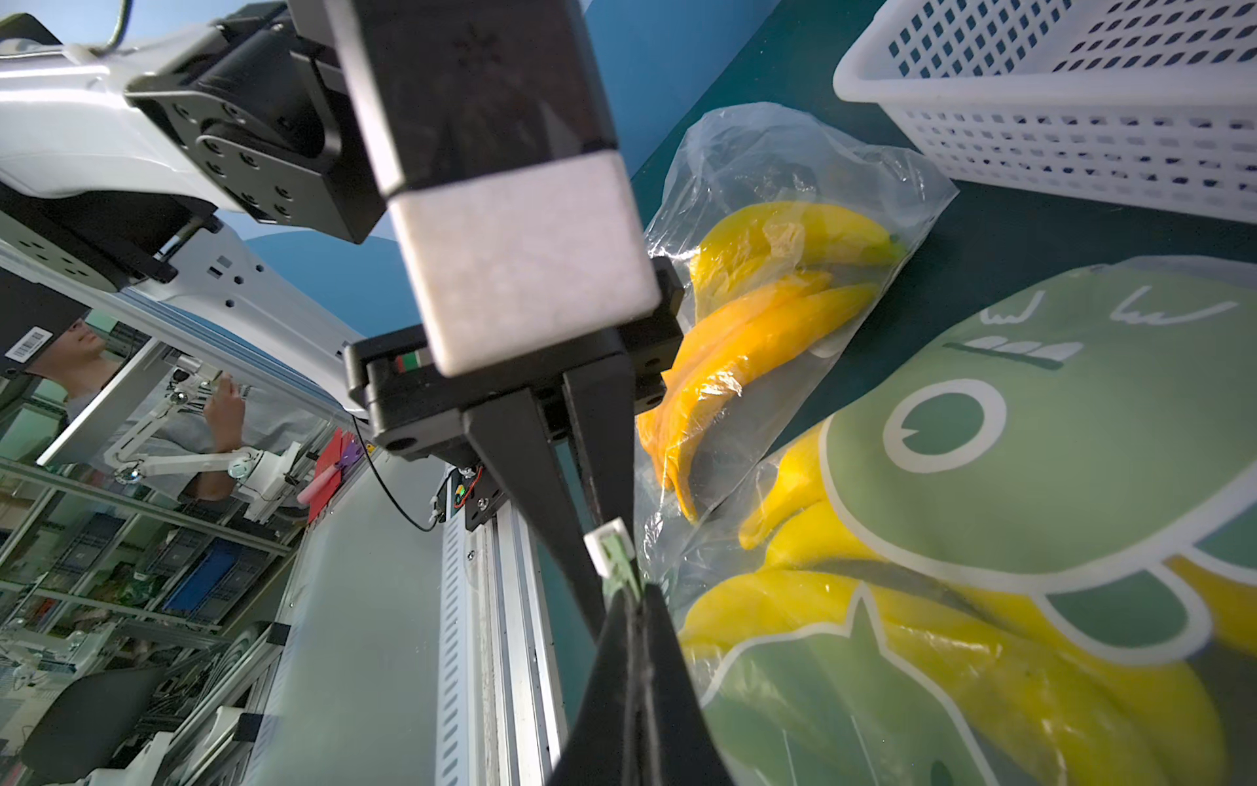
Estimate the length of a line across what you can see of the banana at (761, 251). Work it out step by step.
Actual size: about 13.4 cm
Edge pixels: (690, 272), (871, 220)
Size in the image = sqrt((871 - 690)^2 + (272 - 220)^2) = 188 px
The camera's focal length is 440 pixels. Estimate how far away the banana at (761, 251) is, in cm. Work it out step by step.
Distance from the camera = focal length * actual size / size in the image = 440 * 13.4 / 188 = 31.4 cm
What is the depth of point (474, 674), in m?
0.38
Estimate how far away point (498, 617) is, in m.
0.39
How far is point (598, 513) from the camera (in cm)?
11.7
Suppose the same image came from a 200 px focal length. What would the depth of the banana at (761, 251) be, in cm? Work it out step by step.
Distance from the camera = focal length * actual size / size in the image = 200 * 13.4 / 188 = 14.3 cm
